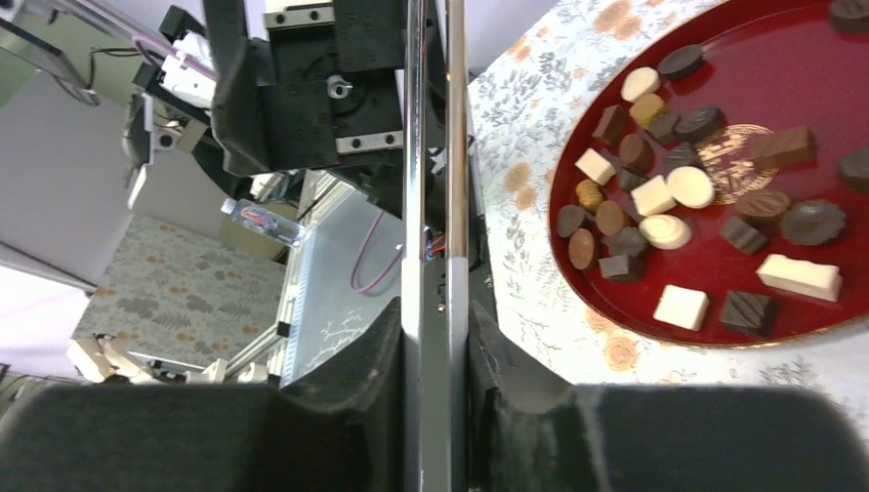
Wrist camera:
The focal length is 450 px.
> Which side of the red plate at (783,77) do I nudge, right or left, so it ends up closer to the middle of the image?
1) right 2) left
1)
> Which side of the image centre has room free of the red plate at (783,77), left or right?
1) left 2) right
1)
